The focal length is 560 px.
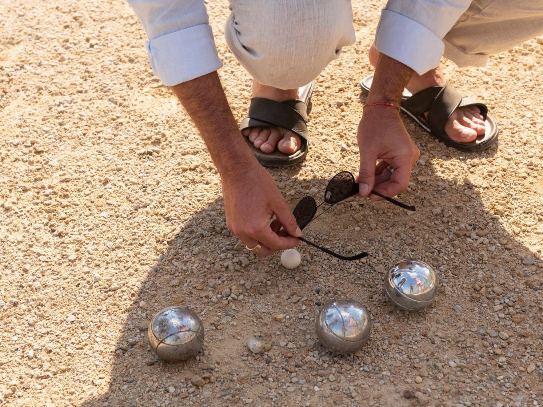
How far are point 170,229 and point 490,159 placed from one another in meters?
1.91

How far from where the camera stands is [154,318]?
227 centimetres

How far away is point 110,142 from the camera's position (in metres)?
3.48

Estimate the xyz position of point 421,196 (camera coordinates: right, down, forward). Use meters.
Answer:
(0.83, -0.04, 3.09)

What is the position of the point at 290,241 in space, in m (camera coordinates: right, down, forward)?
(0.08, 0.17, 2.50)

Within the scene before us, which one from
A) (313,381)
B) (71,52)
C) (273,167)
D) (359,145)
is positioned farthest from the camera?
(71,52)

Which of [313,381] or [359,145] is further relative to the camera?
[359,145]

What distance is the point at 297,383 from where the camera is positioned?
7.42 ft

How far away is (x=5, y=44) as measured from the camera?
434cm

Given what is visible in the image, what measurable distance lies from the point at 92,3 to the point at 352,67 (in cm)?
234

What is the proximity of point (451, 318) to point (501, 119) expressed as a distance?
166 cm

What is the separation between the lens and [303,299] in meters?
2.59

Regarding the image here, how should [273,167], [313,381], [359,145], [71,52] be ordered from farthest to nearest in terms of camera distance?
[71,52], [273,167], [359,145], [313,381]

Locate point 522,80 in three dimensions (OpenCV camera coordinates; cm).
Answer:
(174, -85, 389)

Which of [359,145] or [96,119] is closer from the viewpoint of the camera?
[359,145]

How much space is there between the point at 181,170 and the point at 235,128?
89cm

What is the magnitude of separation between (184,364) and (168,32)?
1430 millimetres

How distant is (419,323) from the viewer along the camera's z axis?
97.7 inches

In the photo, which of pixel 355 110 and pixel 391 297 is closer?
pixel 391 297

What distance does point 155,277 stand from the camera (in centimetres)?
271

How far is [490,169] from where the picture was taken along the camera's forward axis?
3.25 m

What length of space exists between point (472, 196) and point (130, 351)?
6.43 feet

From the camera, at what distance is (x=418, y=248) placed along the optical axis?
2.81 metres
